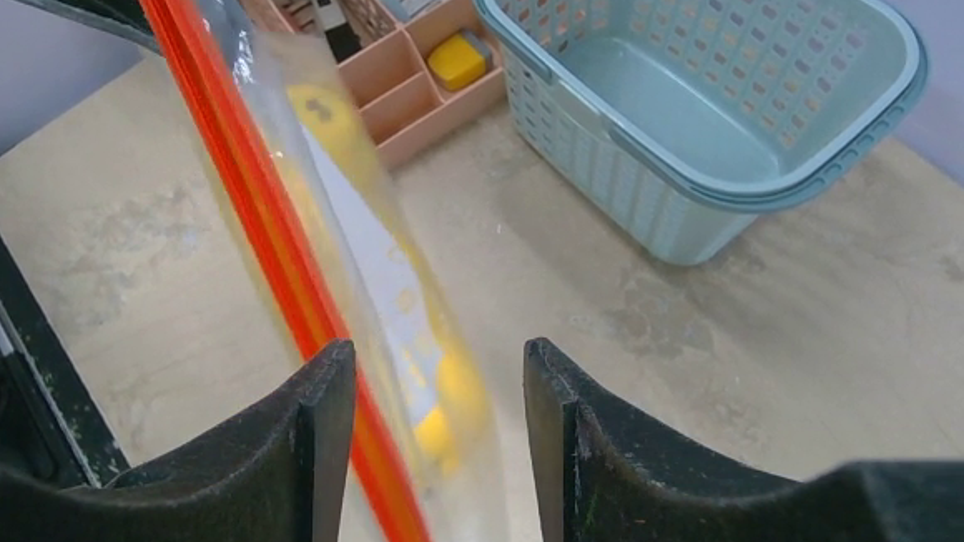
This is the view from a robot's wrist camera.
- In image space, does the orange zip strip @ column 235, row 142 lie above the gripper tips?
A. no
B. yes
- B
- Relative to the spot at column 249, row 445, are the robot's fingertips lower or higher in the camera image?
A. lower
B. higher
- B
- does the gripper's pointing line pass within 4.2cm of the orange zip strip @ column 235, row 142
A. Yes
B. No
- B
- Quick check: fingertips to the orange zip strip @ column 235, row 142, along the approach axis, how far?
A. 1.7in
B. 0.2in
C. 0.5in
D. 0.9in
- D
